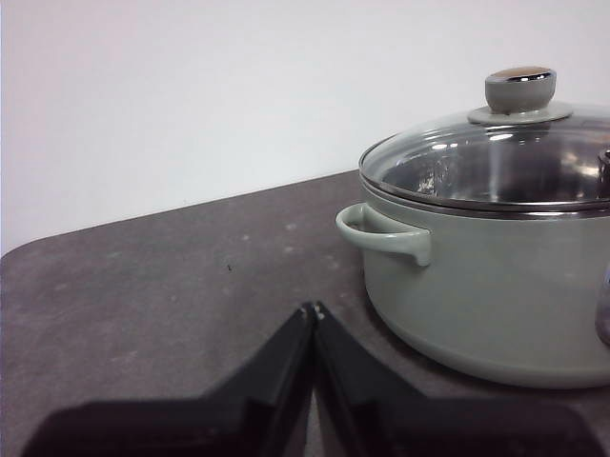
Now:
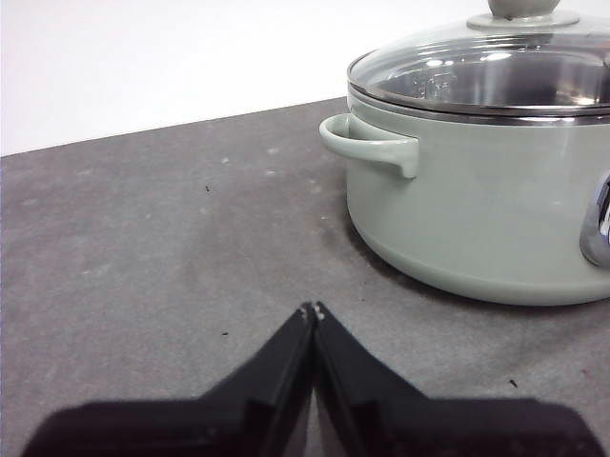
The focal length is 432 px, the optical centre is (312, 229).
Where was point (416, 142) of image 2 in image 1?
[427, 233]
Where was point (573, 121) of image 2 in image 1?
[575, 215]
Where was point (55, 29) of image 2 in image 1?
[89, 123]
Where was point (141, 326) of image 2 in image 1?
hidden
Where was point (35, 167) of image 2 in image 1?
[66, 250]
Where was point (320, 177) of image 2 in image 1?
[337, 253]
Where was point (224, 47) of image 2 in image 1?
[243, 131]
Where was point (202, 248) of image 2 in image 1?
[226, 331]
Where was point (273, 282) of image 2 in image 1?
hidden
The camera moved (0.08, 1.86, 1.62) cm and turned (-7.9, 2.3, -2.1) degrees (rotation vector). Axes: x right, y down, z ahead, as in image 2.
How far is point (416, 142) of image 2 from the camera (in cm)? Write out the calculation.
Same point in image 1: (427, 233)
Lens distortion: small
With the camera's turn undone = (427, 233) rotated by (7.9, -2.3, 2.1) degrees = (410, 177)
Disparity in y = 177 − 142 = 35 px
Pixels from centre = 177 − 229 = -52 px
Depth = (focal length × move down − pixels from centre × move ahead) / disparity = (432 × 1.86 − (-52) × 1.62) / 35 = (803.52 − (-84.24)) / 35 = 887.76 / 35 = 25.4 cm
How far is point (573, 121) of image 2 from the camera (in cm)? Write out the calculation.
Same point in image 1: (575, 215)
Lens distortion: small
With the camera's turn undone = (575, 215) rotated by (7.9, -2.3, 2.1) degrees = (556, 165)
Disparity in y = 165 − 121 = 44 px
Pixels from centre = 165 − 229 = -64 px
Depth = (focal length × move down − pixels from centre × move ahead) / disparity = (432 × 1.86 − (-64) × 1.62) / 44 = (803.52 − (-103.68)) / 44 = 907.2 / 44 = 20.6 cm
